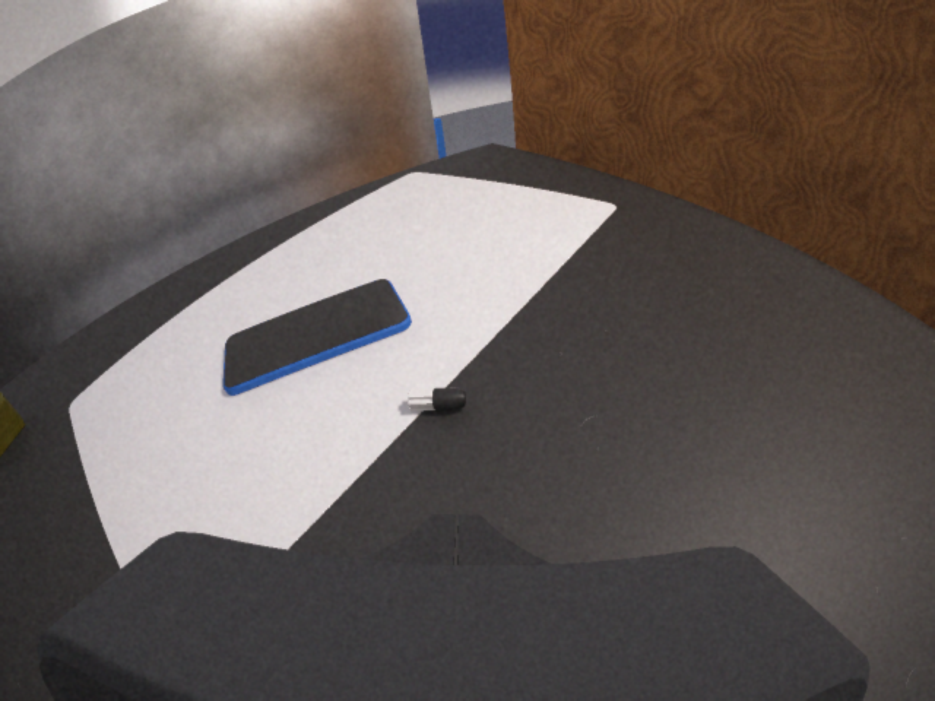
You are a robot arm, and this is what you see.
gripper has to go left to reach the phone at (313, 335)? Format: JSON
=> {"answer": true}
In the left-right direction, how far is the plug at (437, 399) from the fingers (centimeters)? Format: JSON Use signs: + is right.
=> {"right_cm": -1.3}
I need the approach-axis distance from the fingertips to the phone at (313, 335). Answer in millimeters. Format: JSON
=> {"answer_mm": 193}
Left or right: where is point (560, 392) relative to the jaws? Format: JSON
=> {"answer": "right"}
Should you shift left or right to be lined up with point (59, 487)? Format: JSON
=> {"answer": "left"}
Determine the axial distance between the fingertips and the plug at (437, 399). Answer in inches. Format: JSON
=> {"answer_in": 4.8}
